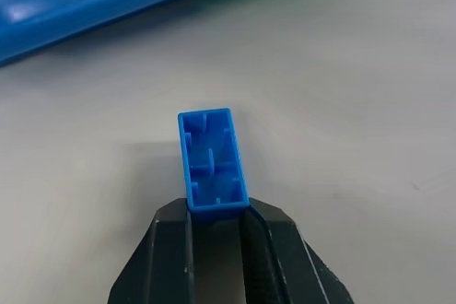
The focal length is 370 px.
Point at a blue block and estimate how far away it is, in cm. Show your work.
Pixel: (214, 177)
Edge pixels: (183, 168), (240, 161)
Span in pixels = √((240 - 183)² + (168 - 161)²) = 57 px
Real span ≈ 1.5 cm
Depth = focal length · real span / span in pixels = 370 · 1.5 / 57 = 9.7 cm
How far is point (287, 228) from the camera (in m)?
0.08
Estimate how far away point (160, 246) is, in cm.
7.1
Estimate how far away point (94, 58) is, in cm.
12.4
